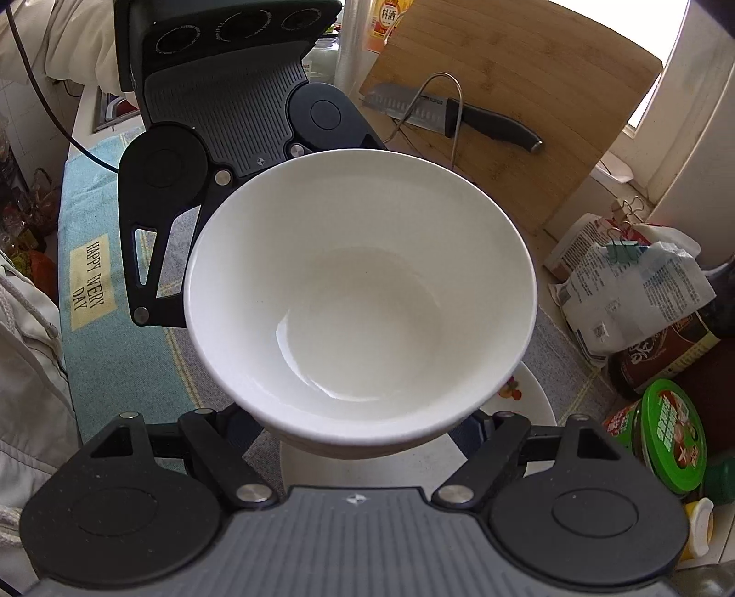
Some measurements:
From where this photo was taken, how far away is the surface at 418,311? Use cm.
13.0
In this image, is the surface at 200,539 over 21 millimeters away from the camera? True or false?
True
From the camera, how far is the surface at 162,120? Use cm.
11.4
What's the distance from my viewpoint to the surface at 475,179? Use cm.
34.1
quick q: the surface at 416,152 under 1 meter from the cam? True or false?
True
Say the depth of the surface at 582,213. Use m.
0.338
